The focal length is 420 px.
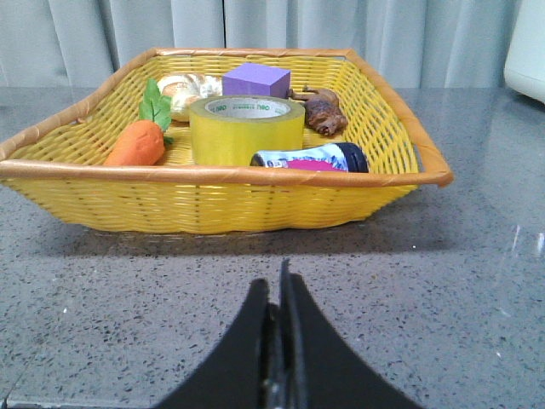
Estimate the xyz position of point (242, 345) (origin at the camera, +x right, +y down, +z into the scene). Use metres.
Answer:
(-0.005, 0.029, 0.080)

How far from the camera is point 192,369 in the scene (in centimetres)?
19.8

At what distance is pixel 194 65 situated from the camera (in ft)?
1.886

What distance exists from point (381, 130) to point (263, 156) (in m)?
0.132

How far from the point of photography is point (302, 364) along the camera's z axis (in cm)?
7.3

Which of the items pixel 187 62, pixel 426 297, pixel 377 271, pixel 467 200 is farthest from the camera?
pixel 187 62

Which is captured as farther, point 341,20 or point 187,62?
point 341,20

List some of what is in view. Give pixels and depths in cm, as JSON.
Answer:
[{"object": "yellow basket", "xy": [221, 201], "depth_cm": 26.1}, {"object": "purple block", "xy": [255, 79], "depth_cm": 45.8}, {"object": "toy carrot", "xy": [136, 143], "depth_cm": 36.9}, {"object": "tape", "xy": [245, 129], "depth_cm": 35.7}]

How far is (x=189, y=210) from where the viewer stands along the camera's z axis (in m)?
0.268

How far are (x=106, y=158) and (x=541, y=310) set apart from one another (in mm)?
344

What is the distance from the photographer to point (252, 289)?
106mm

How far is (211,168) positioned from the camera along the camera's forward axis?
243mm

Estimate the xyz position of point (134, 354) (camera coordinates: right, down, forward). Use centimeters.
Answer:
(-6.6, 7.8, 20.7)

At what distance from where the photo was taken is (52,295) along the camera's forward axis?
0.247m

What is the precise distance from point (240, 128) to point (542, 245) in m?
0.239

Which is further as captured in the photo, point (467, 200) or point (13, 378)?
point (467, 200)

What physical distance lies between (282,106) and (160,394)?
0.303m

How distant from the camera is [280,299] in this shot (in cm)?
9.8
